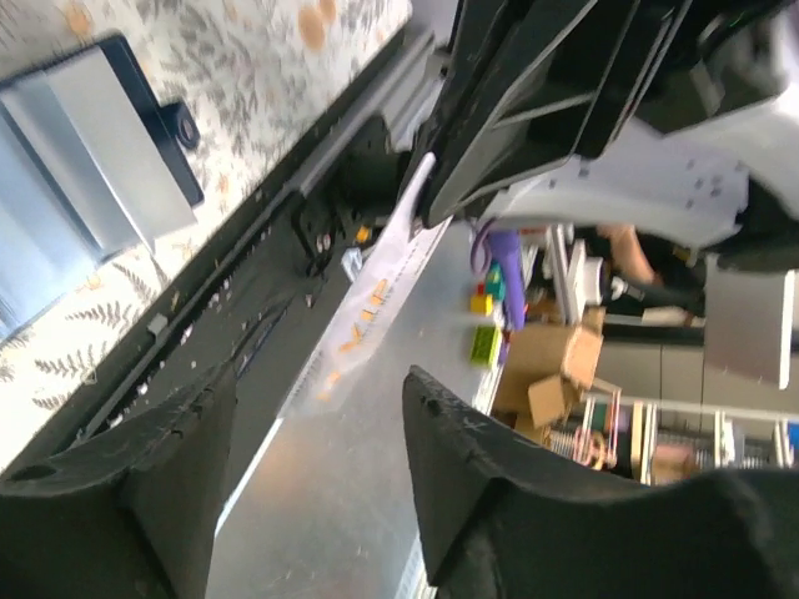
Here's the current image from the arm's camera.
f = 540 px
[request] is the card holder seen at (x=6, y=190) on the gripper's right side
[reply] no
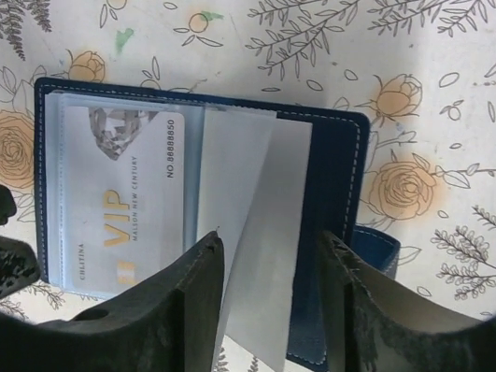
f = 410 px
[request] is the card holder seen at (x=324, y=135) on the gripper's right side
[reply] yes
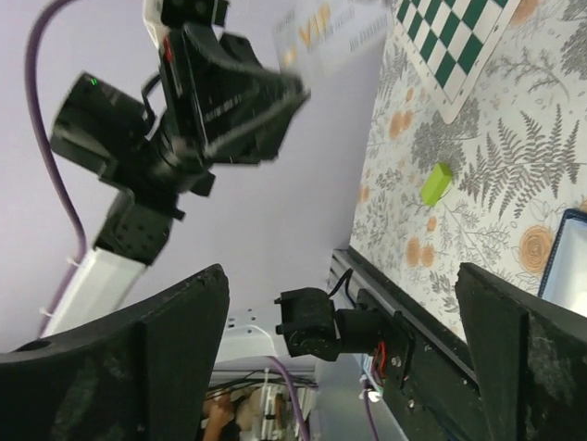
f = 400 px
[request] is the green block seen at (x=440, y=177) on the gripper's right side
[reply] yes
